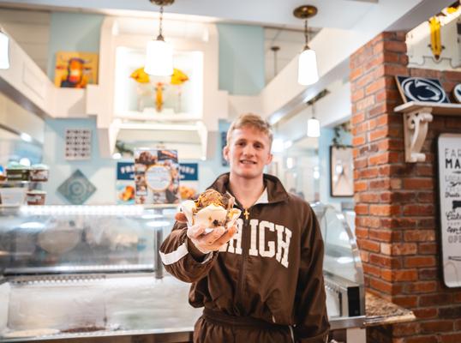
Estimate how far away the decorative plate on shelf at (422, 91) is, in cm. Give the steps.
Edges: (395, 76), (449, 101)
Actual span ≈ 40.8 cm
Span in pixels = √((449 − 395)² + (101 − 76)²) = 60 px
Focal length ≈ 340 px
Depth = focal length × actual span / span in pixels = 340 × 40.8 / 60 = 231.2 cm
